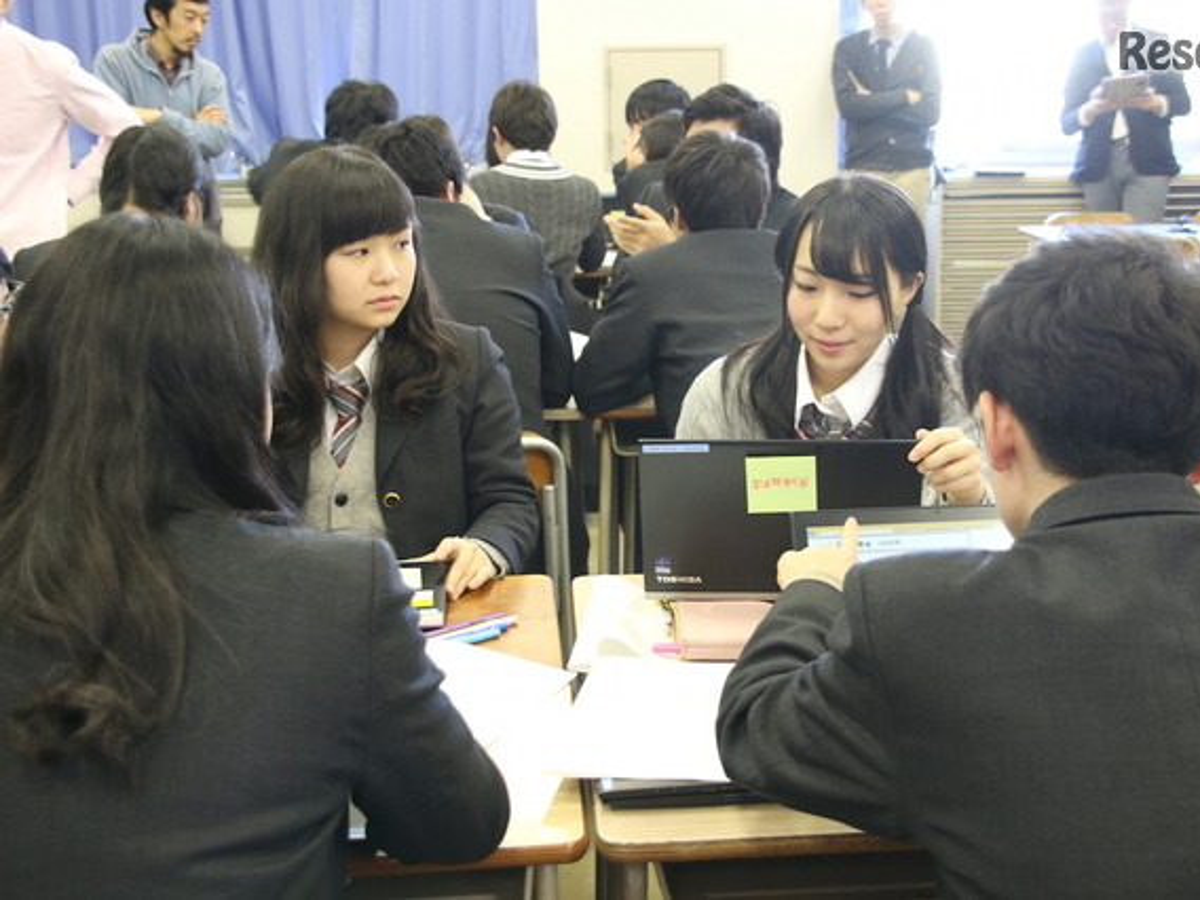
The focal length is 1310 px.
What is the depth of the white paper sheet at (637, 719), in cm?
148.3
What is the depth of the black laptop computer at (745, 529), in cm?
172.3
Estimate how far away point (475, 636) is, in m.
1.77
